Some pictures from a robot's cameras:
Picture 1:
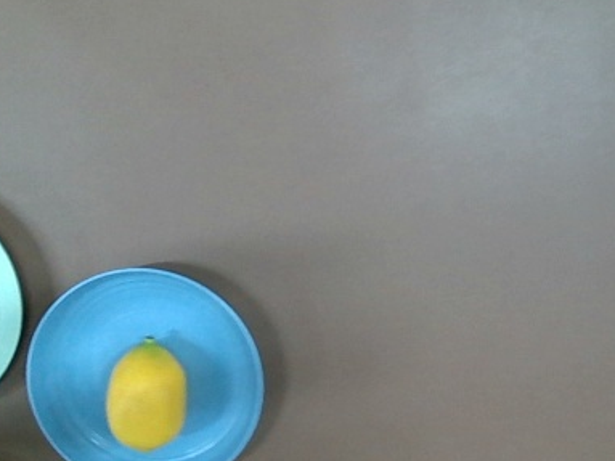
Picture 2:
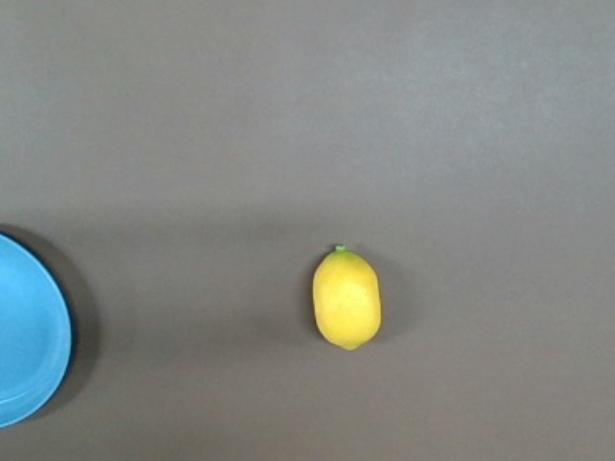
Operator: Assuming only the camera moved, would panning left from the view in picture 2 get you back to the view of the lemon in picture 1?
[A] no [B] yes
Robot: A
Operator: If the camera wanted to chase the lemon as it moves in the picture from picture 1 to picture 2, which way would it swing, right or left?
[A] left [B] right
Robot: B
